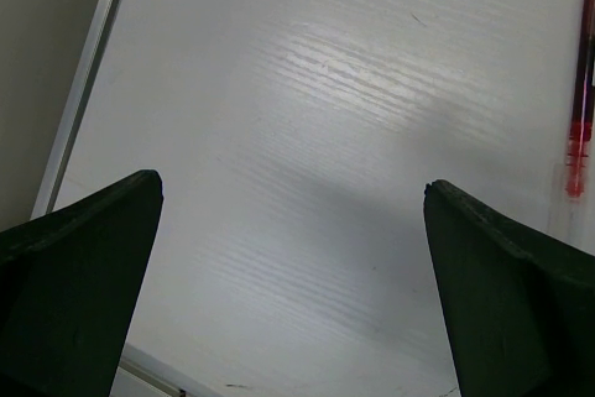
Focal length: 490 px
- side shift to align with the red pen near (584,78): right: 13.9 cm
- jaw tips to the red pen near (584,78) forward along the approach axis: 8.8 cm
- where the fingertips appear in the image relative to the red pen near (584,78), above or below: below
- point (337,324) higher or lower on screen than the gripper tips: lower
